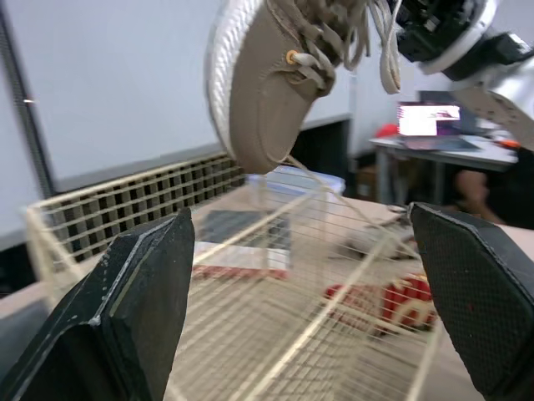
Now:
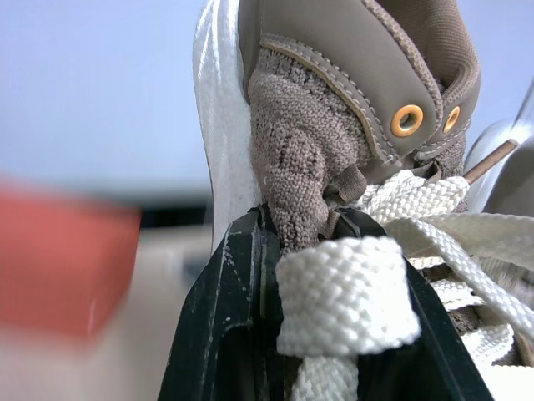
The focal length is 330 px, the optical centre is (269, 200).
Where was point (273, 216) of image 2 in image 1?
moved
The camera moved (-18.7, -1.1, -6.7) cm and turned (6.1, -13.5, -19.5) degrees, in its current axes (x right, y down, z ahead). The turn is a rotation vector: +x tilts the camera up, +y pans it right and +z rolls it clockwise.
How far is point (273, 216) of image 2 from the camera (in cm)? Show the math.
Match in image 1: it moved, so can't triangulate
Depth by eye ≈ 7.9 cm
